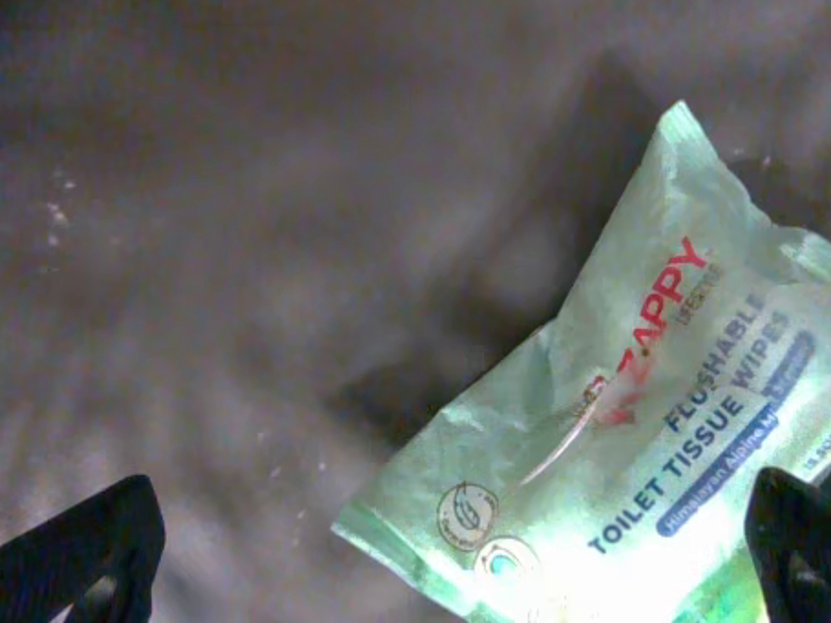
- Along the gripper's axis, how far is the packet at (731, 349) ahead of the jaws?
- 2.9 cm
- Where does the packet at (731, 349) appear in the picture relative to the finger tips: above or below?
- above
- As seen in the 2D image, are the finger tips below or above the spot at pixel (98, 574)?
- above
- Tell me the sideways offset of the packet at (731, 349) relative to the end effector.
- 5.5 cm to the right
